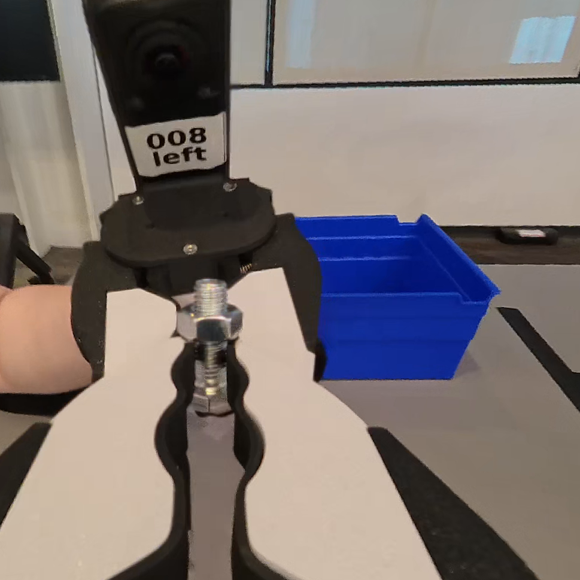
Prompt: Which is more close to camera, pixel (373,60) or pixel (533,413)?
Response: pixel (533,413)

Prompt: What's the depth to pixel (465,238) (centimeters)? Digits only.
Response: 305

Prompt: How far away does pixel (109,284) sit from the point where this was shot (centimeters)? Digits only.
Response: 18

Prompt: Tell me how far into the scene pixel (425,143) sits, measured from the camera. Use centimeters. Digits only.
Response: 289

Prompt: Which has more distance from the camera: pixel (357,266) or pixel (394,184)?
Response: pixel (394,184)

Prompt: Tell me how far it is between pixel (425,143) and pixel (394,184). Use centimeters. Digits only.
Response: 24

